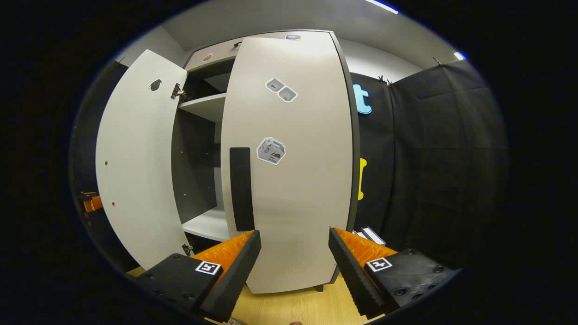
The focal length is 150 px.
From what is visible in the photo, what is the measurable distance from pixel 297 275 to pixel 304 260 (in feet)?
0.259

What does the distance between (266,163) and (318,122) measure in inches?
5.17

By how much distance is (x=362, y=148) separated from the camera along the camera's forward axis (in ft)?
2.961

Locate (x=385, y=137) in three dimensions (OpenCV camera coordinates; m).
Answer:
(0.700, -0.211, 0.896)

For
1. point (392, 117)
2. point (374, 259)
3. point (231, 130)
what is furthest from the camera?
point (392, 117)

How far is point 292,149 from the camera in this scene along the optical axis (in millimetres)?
266

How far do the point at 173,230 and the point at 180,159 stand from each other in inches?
10.22

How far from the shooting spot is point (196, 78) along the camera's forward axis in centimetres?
37.4

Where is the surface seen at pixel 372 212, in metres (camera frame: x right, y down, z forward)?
(0.620, 0.419, 0.912)

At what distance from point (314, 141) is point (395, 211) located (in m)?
1.029

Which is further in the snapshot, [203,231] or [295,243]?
[203,231]

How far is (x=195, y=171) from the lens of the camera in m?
0.478

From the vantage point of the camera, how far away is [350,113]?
276 mm

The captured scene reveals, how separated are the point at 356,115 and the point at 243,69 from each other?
27.6 cm

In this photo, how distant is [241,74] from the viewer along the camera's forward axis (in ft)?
0.846

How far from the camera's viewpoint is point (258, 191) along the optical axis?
0.264 meters

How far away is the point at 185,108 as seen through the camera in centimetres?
36.7

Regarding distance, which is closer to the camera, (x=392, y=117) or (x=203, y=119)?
(x=203, y=119)

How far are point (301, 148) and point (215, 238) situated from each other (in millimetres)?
373

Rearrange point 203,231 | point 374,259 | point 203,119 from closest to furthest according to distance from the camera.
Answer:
point 374,259 < point 203,231 < point 203,119

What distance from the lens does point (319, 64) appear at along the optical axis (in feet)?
0.880

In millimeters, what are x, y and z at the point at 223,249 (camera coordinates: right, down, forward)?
(-53, 80, 91)

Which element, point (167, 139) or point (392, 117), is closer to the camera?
point (167, 139)
